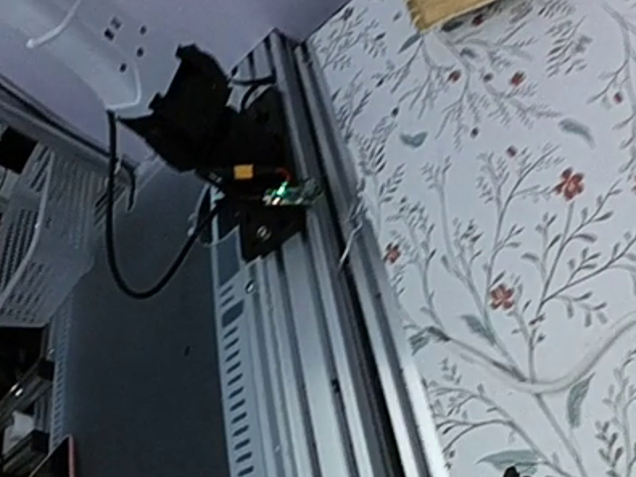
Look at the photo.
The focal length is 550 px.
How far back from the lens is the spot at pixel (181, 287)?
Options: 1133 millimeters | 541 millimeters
541 millimeters
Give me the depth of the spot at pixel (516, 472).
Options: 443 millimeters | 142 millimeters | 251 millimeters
251 millimeters
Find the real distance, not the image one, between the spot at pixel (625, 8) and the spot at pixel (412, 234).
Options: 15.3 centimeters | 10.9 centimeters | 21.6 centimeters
21.6 centimeters
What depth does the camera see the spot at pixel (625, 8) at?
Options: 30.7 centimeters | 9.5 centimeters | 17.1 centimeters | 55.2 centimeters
30.7 centimeters
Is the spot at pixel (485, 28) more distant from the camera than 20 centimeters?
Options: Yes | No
Yes
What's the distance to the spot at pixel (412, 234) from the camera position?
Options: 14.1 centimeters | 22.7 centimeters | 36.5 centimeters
36.5 centimeters
